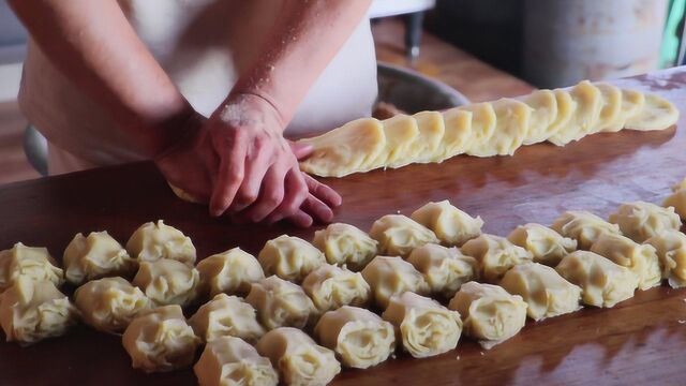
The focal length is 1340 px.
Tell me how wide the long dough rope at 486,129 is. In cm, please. 5.8 cm
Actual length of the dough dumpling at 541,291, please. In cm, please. 7.7 cm
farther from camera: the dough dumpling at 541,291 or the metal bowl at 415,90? the metal bowl
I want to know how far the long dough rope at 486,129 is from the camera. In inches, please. 59.2 in
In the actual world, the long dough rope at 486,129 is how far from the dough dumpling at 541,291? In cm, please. 29.6 cm
